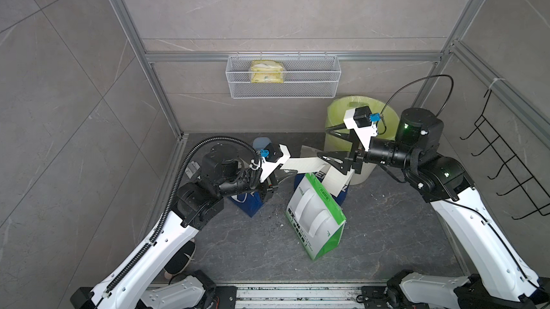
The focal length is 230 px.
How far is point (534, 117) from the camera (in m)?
0.609
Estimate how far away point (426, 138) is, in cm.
41.4
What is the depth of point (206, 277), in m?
0.685
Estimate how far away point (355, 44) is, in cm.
91.5
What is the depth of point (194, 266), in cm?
81.9
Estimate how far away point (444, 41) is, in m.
0.906
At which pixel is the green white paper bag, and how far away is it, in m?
(318, 221), 0.685 m
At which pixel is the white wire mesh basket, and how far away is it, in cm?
(300, 79), 90.2 cm
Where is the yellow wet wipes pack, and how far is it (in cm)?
(262, 71), 88.7 cm
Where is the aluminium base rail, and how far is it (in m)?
(231, 307), 0.734 m
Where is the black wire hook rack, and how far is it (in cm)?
(527, 185), 65.3 cm
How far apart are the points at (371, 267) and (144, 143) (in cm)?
99.4
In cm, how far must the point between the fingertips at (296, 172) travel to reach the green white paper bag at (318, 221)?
19.6
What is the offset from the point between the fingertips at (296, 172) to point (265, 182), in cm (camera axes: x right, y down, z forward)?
-7.3, 1.5, -7.6
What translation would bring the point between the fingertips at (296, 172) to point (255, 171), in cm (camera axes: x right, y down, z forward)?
-9.6, -0.7, -6.0
